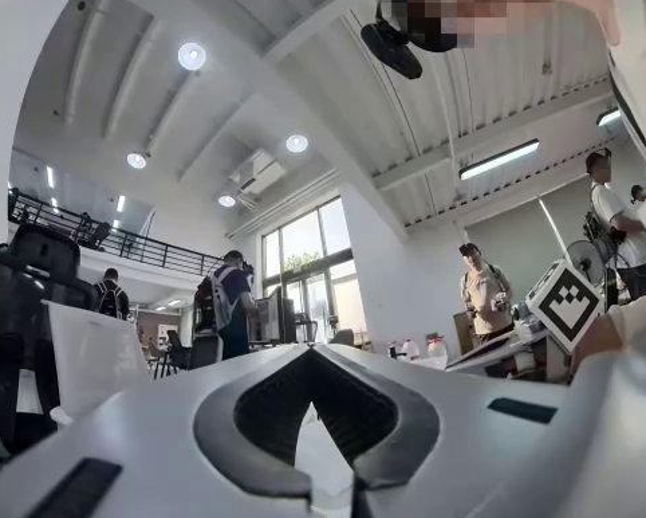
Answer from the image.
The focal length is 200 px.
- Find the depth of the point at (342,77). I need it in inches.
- That's 51.0 inches.
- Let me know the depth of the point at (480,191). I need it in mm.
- It's about 3211 millimeters away.
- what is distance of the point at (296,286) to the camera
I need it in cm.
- Its depth is about 584.3 centimeters.
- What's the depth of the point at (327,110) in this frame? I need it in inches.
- It's about 61.3 inches away.
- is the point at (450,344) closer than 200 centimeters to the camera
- No.
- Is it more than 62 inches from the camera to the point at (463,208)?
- Yes.
